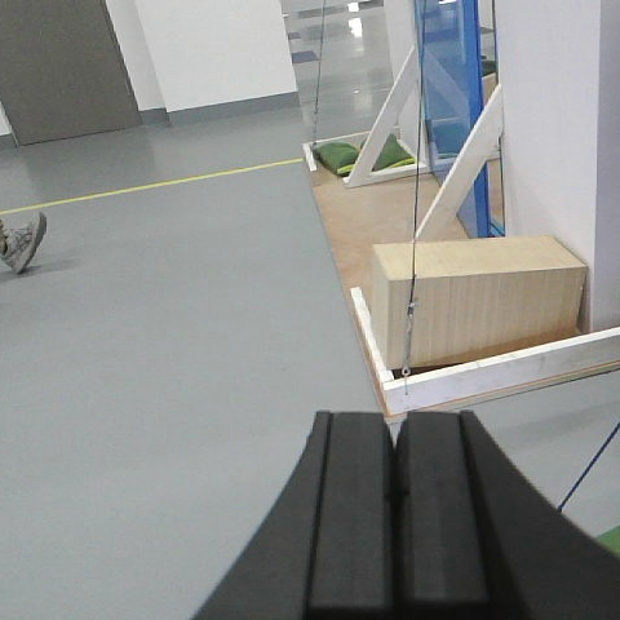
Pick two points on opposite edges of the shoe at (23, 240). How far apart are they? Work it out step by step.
Physical size ≈ 13.8 cm
Edges: (5, 231), (36, 247)
Apparent size = √((36 − 5)² + (247 − 231)²) = 35 px
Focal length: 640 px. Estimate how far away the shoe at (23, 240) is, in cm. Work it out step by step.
Distance = focal length × physical size / apparent size = 640 × 13.8 / 35 = 252.3 cm
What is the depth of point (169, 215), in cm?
304.8
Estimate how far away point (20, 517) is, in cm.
139.6
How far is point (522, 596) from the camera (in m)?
0.070
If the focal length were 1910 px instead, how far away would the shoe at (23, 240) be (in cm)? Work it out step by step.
Distance = focal length × physical size / apparent size = 1910 × 13.8 / 35 = 753.1 cm
